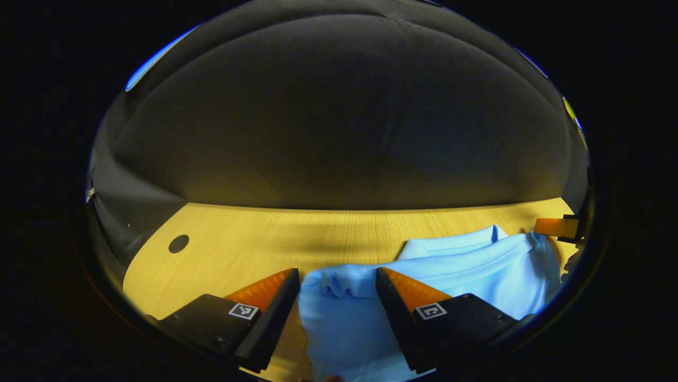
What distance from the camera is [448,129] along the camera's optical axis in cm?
12.0

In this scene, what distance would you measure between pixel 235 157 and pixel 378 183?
0.170 m

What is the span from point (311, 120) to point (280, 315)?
0.164 meters

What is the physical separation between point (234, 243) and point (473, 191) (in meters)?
0.356

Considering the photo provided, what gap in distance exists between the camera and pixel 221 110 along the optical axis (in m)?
0.113

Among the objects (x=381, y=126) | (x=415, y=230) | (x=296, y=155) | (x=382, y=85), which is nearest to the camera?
(x=382, y=85)

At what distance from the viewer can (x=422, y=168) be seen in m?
0.165

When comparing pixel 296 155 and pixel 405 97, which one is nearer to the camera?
pixel 405 97

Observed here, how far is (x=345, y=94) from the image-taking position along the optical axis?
10.8 centimetres

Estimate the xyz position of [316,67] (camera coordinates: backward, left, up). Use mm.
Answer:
(-90, 16, 105)

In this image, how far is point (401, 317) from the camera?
65mm

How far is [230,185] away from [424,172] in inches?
10.13

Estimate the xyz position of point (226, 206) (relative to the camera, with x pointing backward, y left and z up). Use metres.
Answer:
(-0.281, 0.218, -0.025)

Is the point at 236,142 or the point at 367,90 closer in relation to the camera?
the point at 367,90

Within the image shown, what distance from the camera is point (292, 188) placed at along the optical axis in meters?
0.211

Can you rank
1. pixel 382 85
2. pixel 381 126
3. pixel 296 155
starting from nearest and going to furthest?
pixel 382 85 < pixel 381 126 < pixel 296 155

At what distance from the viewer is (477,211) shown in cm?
20.5

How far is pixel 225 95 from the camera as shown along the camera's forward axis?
0.332 feet

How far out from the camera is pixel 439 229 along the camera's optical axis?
0.652ft

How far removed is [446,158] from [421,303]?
0.154m

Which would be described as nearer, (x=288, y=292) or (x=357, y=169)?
(x=288, y=292)

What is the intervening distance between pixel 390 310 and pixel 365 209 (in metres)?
0.169

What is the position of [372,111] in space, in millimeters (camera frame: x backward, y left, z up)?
(-119, -28, 75)
